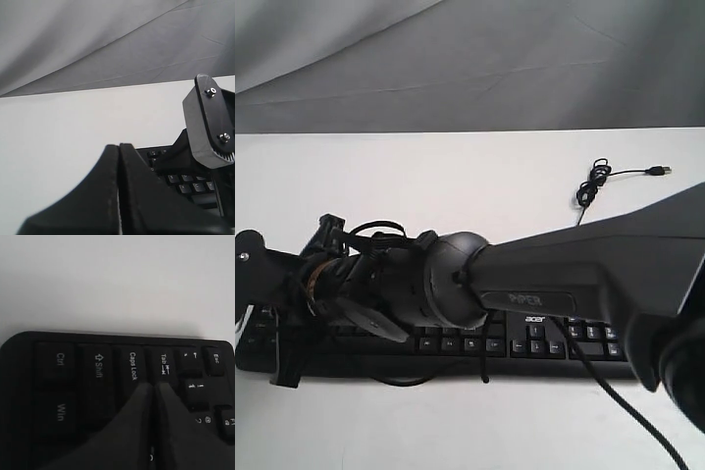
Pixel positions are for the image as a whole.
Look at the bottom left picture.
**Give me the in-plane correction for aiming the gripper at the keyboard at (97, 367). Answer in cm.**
3 cm left / 1 cm up

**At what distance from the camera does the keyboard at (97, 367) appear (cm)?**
14 cm

